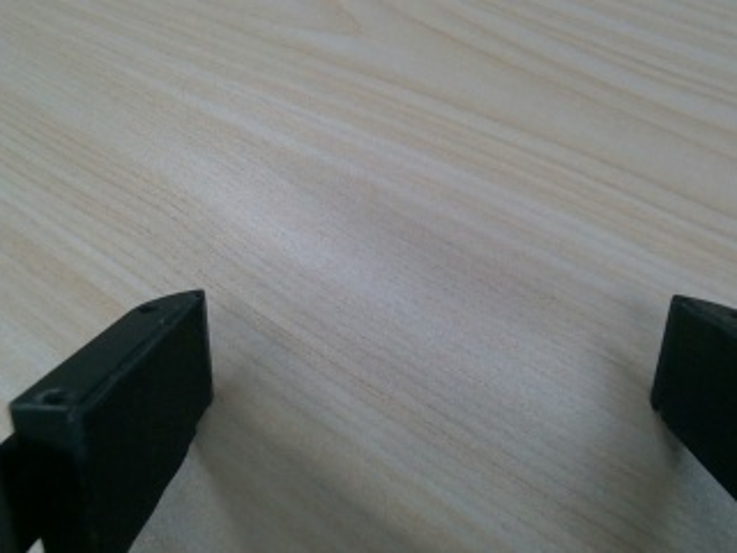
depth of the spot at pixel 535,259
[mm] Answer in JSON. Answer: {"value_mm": 116}
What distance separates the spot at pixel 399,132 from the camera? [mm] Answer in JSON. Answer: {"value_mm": 134}
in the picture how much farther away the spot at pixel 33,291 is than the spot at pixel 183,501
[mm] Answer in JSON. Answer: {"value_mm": 21}
